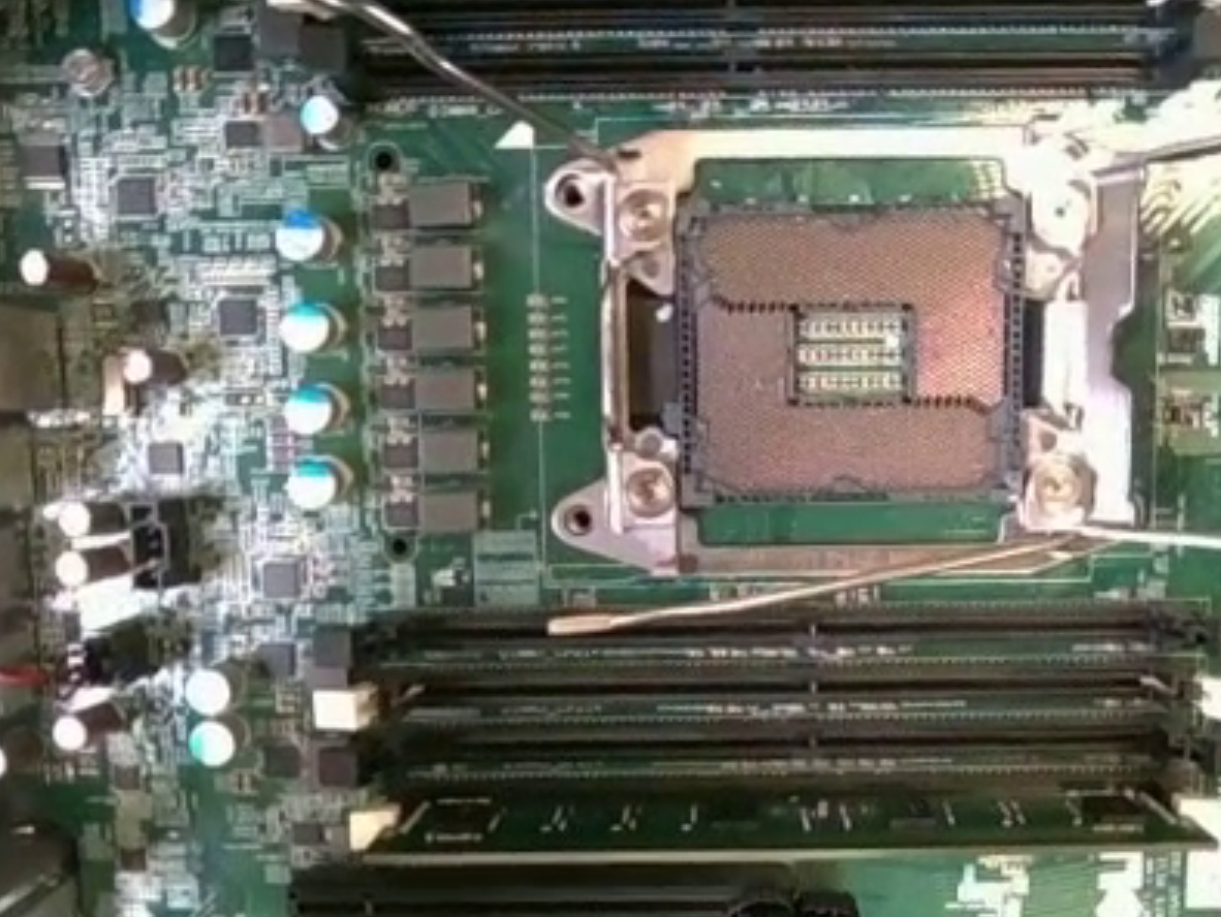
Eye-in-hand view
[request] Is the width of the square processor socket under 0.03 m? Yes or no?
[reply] no
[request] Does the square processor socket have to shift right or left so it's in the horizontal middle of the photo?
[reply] left
